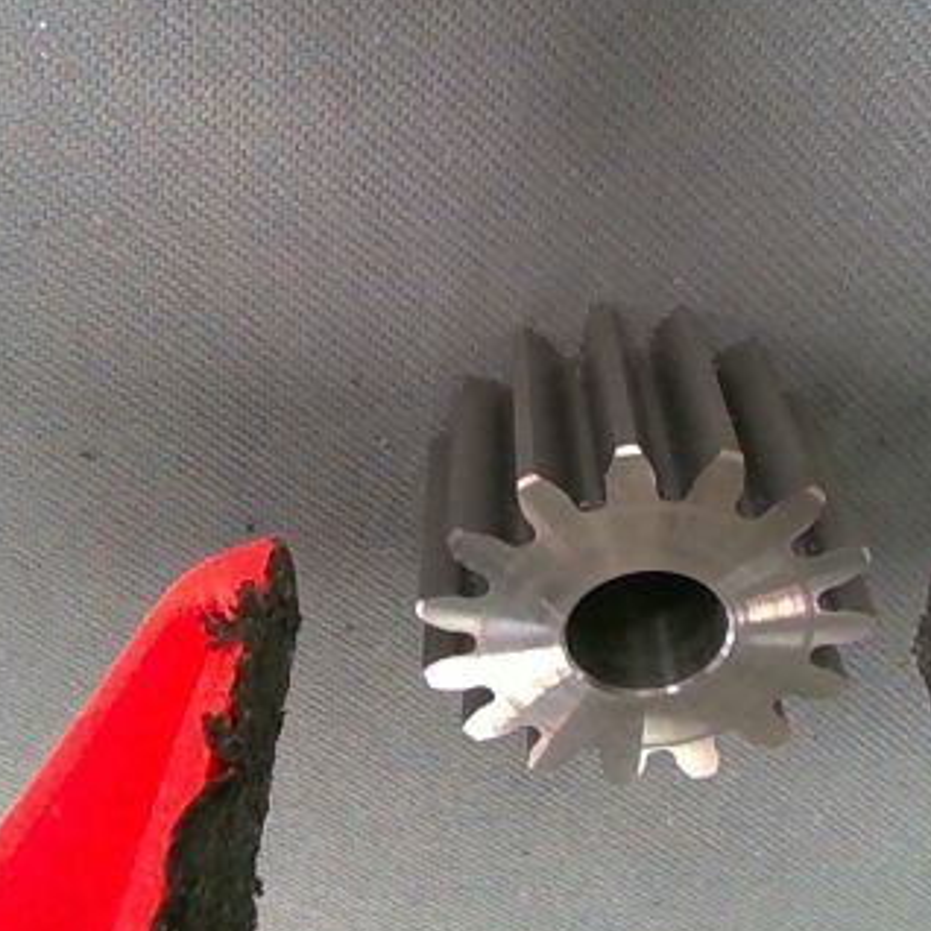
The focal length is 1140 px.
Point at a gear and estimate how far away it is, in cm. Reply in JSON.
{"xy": [639, 543], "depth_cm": 9.7}
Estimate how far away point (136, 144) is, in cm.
10.5
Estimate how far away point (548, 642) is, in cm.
10.2
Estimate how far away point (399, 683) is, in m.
0.140
